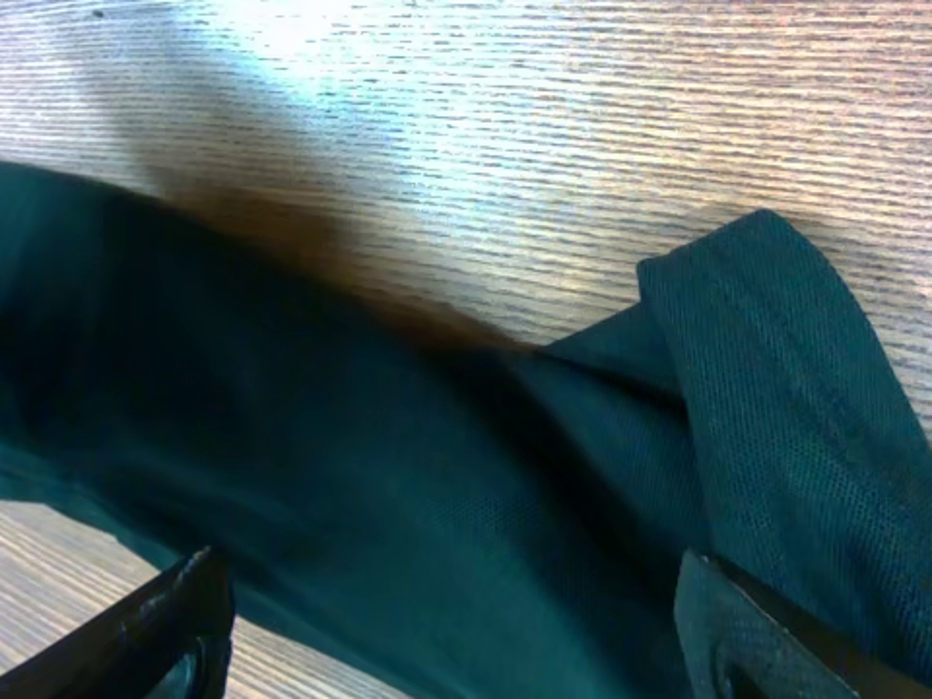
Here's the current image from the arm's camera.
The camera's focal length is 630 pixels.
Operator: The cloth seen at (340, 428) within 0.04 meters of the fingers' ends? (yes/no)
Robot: no
